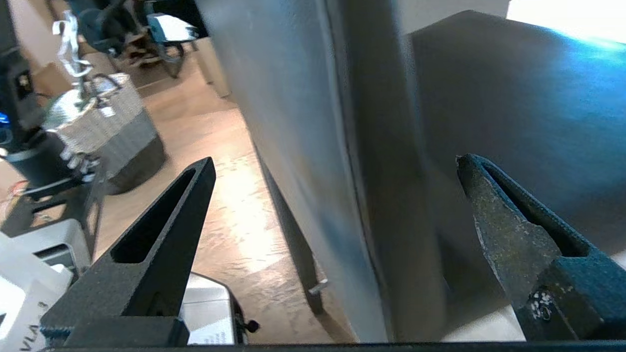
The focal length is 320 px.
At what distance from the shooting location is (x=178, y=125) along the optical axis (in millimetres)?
1744

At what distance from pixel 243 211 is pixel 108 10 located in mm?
776

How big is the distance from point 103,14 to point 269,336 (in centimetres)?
70.7

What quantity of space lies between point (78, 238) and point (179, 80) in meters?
2.05

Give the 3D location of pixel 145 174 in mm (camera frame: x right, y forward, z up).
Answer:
(-730, 1409, 8)

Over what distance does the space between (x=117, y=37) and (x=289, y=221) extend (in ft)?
1.20

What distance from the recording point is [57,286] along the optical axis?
1.350 feet

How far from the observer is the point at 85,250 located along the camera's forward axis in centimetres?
49.6

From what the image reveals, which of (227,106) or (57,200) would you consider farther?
(227,106)

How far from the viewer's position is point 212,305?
58.5 cm

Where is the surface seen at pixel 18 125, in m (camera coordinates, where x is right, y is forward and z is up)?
(-0.454, 0.494, 0.078)

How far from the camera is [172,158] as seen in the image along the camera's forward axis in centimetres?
150.1

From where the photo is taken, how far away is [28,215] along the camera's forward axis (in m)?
0.53

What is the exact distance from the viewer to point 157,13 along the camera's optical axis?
1.251 ft

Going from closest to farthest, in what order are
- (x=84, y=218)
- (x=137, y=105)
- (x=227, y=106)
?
(x=84, y=218)
(x=137, y=105)
(x=227, y=106)

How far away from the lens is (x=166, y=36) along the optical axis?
15.17 inches

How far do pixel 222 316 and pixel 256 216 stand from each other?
1.712 ft

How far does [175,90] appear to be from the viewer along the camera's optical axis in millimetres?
2158

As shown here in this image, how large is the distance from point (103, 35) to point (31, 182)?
0.31 metres

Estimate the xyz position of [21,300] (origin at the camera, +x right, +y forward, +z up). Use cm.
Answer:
(-32.9, 36.2, -14.1)

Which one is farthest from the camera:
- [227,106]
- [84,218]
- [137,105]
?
[227,106]

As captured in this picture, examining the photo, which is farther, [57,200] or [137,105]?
[137,105]
